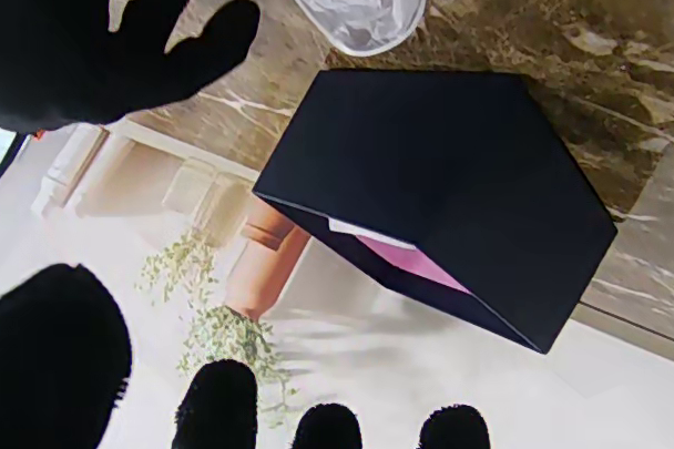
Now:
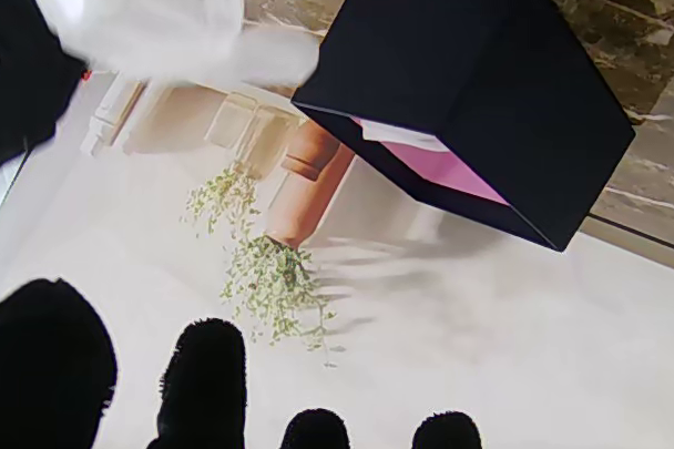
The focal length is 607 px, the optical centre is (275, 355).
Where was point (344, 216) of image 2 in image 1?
[305, 288]
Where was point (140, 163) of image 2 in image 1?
[93, 226]
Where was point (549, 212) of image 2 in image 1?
[532, 319]
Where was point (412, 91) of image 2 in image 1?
[387, 193]
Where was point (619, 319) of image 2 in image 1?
[590, 401]
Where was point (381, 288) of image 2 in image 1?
[345, 363]
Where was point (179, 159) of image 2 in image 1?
[134, 222]
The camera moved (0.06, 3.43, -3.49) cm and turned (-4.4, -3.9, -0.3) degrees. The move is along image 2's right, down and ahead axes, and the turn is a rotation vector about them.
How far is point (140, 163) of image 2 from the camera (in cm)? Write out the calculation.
In image 1: (93, 226)
Lens distortion: small
Corrected for the turn = (93, 226) rotated by (4.4, 3.9, 0.3) degrees = (135, 178)
Disparity in y = 178 − 163 = 15 px
Pixels from centre = 178 − 355 = -177 px
Depth = (focal length × move down − pixels from centre × move ahead) ÷ disparity = (607 × 3.43 − (-177) × (-3.49)) ÷ 15 = (2082.01 − 617.73) ÷ 15 = 1464.28 ÷ 15 = 97.6 cm
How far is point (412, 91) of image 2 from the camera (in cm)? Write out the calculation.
In image 1: (387, 193)
Lens distortion: small
Corrected for the turn = (387, 193) rotated by (4.4, 3.9, 0.3) degrees = (435, 140)
Disparity in y = 140 − 91 = 49 px
Pixels from centre = 140 − 355 = -215 px
Depth = (focal length × move down − pixels from centre × move ahead) ÷ disparity = (607 × 3.43 − (-215) × (-3.49)) ÷ 49 = (2082.01 − 750.35) ÷ 49 = 1331.66 ÷ 49 = 27.2 cm
